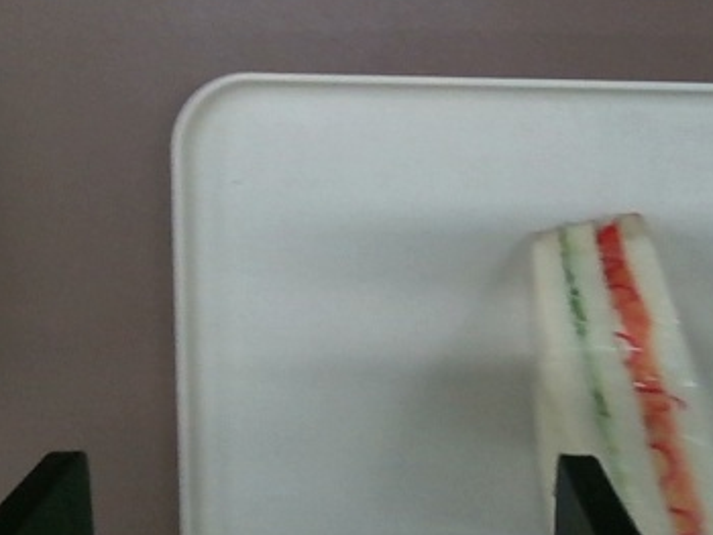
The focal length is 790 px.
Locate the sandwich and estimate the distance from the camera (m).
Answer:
(628, 385), 0.298 m

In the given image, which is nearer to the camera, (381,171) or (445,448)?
(381,171)

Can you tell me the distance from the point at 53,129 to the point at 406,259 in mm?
170

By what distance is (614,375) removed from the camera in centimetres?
30.1

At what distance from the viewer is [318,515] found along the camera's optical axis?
38.6 cm

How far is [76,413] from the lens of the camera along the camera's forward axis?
38.9 cm

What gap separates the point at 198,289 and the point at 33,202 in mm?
86

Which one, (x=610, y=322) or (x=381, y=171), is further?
(x=381, y=171)

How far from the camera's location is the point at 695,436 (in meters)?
0.286

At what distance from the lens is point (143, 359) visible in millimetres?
379

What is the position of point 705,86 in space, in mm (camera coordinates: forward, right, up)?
(321, 147, 76)

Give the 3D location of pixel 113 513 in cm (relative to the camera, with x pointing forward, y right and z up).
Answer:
(39.8, -11.8, -11.9)

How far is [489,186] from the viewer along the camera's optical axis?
34.2 cm

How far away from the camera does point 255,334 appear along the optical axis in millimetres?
369

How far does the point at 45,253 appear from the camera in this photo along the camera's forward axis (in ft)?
1.222

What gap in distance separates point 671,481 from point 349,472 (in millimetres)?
154

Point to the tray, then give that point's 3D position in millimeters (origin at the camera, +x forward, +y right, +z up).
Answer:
(343, 283), at (359, -6, -7)

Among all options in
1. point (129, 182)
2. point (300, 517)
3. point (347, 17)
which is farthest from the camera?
point (300, 517)

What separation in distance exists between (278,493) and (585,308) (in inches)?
6.77
